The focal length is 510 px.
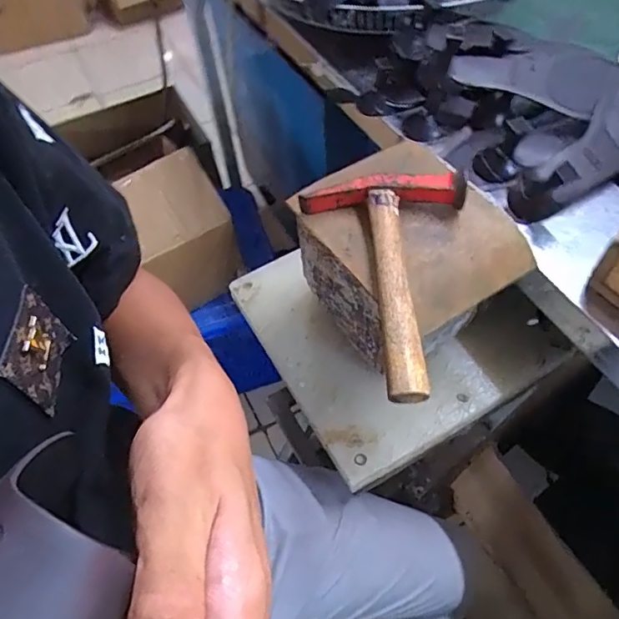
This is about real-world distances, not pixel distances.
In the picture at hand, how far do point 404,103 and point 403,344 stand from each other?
0.353 metres

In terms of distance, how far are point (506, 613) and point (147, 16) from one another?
2637 millimetres

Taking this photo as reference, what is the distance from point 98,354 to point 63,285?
0.147 feet

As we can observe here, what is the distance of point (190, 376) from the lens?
241 mm

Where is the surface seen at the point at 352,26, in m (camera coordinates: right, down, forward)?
(0.053, -0.352, 0.639)

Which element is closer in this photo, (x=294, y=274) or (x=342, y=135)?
(x=294, y=274)

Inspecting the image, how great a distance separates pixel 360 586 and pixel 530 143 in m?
0.499

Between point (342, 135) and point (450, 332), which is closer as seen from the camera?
point (450, 332)

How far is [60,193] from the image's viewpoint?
309mm

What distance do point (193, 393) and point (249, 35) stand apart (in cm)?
109.4

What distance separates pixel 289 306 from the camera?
0.595 metres

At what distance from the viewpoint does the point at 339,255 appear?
450 mm

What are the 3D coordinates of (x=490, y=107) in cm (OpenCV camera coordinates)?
(20.2, -22.7, 57.6)

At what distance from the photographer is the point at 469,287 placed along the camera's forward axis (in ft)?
1.391

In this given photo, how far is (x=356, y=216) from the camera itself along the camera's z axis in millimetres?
469

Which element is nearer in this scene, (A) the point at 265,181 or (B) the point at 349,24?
(B) the point at 349,24

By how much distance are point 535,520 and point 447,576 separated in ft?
0.842

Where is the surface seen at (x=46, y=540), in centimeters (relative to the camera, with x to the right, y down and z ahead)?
(-7.5, 6.6, 14.7)

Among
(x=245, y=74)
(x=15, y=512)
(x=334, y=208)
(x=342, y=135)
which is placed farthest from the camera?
(x=245, y=74)

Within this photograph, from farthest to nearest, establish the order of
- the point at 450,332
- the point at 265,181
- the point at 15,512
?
1. the point at 265,181
2. the point at 450,332
3. the point at 15,512

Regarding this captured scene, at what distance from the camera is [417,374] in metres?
0.365

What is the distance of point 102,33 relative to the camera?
247.3 cm

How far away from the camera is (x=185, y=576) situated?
0.518ft
